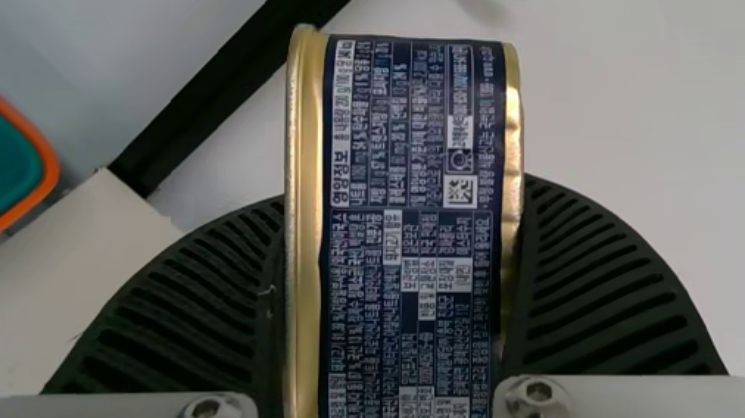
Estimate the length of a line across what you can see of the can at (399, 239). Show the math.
Real size ~ 4.4 cm
Opposite edges: (285, 239), (515, 241)
Size in the image = sqrt((515 - 285)**2 + (241 - 239)**2) = 230 px
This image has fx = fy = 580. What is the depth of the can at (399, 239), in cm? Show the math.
Depth = focal length * real size / size in the image = 580 * 4.4 / 230 = 11.1 cm
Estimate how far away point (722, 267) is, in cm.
53.5
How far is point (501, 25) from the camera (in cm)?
44.5
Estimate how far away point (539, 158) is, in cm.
50.5
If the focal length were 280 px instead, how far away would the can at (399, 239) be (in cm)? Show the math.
Depth = focal length * real size / size in the image = 280 * 4.4 / 230 = 5.4 cm
